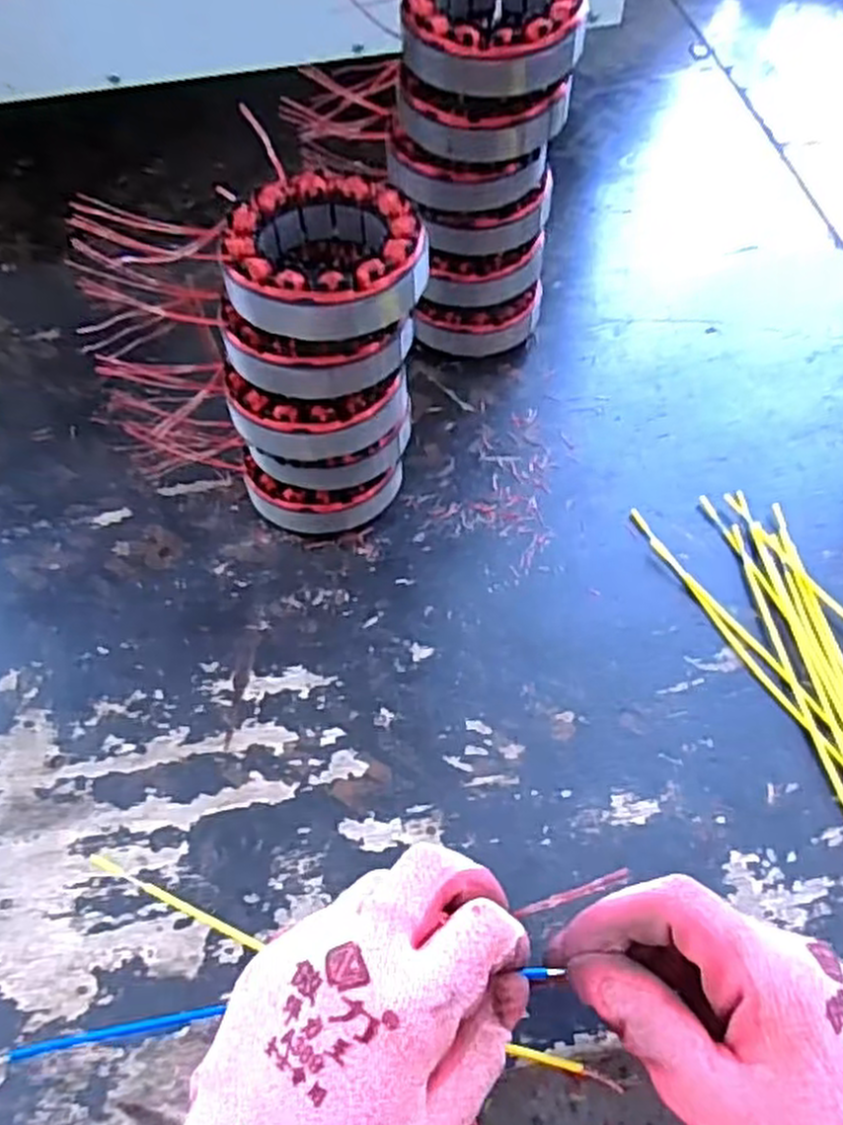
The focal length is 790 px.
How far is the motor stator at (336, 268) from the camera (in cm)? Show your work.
Opposite edges: (219, 257), (428, 257)
Physical span ≈ 9.1 cm
Apparent span = 428 - 219 = 209 px
Depth = focal length · physical span / apparent span = 790 · 9.1 / 209 = 34.4 cm
